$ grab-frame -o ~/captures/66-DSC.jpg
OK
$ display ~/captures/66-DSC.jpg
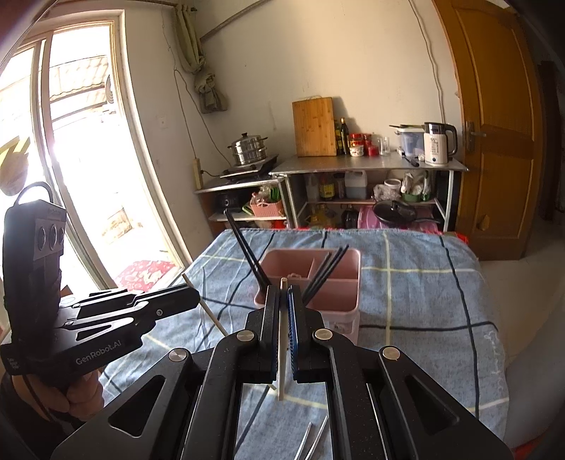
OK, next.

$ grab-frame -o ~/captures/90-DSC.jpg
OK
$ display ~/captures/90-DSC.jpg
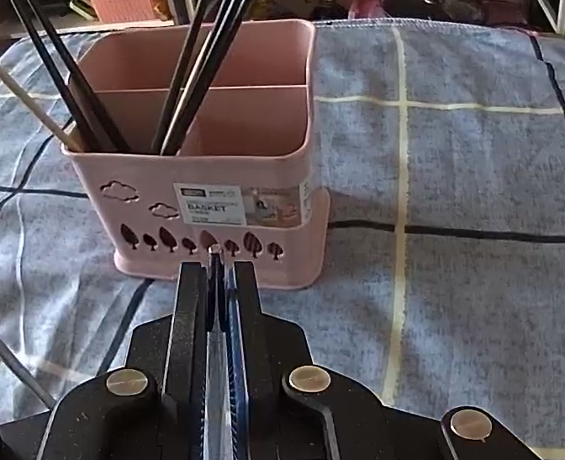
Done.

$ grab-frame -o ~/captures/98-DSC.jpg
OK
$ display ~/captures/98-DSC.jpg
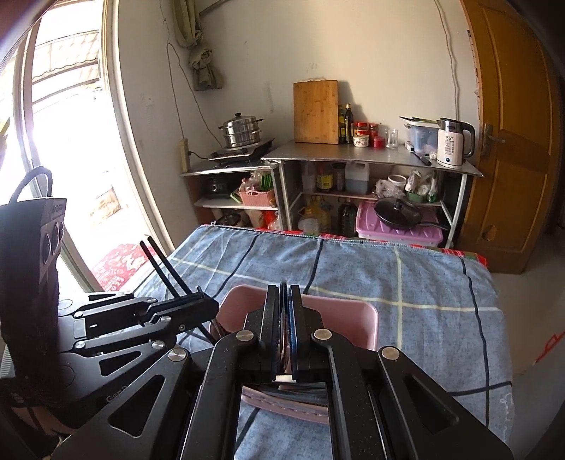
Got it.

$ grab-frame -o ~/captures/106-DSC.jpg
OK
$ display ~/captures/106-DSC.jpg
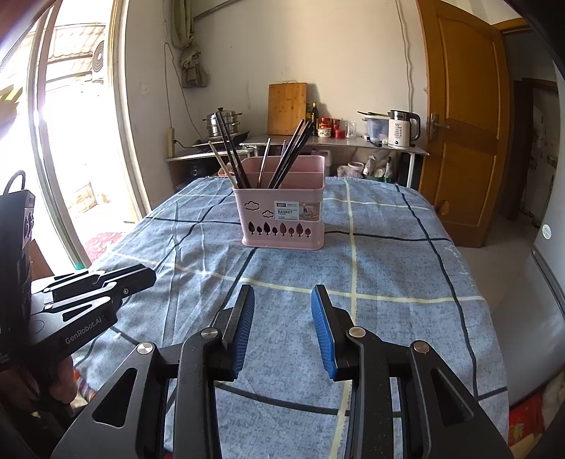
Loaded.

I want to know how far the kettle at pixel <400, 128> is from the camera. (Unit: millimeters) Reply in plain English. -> About 1001 mm from the camera.
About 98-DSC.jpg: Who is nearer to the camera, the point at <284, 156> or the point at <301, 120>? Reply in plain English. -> That's the point at <284, 156>.
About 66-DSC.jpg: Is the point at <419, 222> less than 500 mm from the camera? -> nope
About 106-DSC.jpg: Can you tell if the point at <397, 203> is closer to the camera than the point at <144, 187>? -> yep
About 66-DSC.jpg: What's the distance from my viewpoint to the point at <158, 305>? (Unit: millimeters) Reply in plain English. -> Depth: 132 mm.
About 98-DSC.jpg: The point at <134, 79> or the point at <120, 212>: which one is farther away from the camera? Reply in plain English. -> The point at <120, 212> is farther.
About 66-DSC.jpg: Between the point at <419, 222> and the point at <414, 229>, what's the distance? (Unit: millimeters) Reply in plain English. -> Just about 82 mm.
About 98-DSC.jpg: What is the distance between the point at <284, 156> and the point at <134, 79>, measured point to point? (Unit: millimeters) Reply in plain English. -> roughly 1092 mm
